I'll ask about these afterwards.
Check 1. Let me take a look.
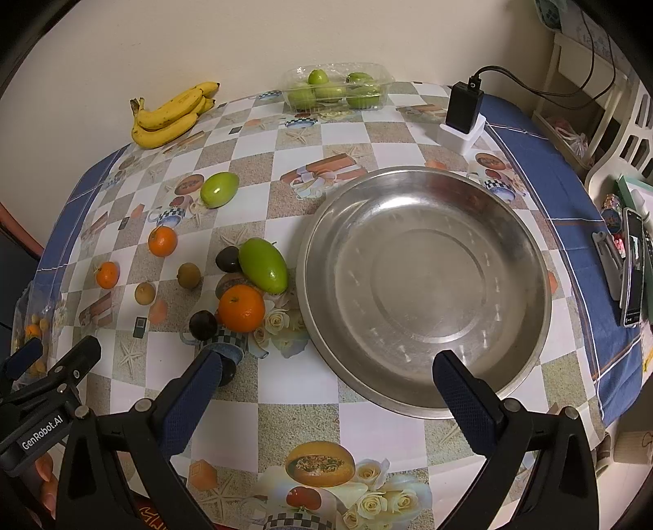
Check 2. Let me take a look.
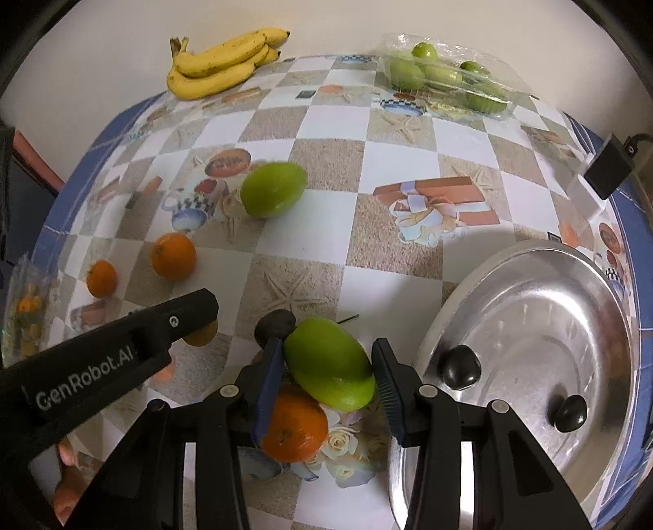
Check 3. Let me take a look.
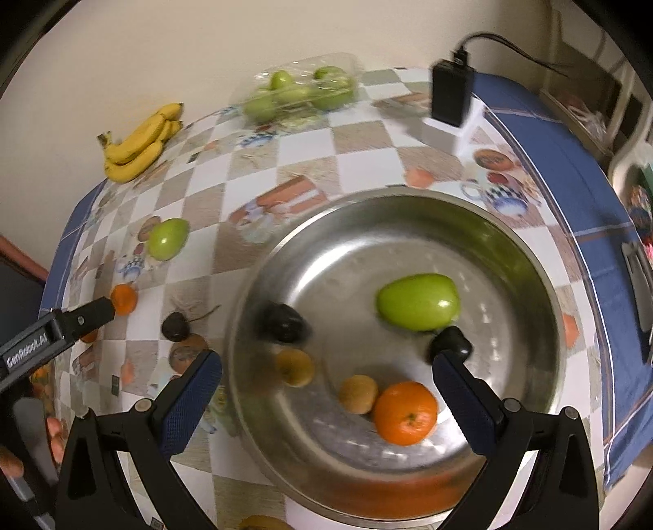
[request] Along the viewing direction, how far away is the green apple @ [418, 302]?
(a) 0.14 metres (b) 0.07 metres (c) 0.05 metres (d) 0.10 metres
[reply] a
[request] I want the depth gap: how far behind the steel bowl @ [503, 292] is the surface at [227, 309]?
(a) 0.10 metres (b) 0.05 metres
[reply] b
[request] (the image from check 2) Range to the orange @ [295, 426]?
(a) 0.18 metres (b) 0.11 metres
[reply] b
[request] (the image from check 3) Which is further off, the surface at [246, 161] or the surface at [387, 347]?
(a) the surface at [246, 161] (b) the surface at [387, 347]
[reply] a
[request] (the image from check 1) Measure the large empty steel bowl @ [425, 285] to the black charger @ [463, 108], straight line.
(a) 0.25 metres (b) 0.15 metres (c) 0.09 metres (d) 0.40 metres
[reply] a
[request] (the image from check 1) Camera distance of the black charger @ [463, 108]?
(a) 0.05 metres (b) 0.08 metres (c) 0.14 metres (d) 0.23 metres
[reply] d
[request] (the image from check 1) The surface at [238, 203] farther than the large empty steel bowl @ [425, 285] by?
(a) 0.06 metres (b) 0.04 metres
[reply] a
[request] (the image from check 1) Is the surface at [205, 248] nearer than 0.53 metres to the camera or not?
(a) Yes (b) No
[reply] a
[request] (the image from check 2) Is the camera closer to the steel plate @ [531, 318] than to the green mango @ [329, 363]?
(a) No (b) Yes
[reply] a
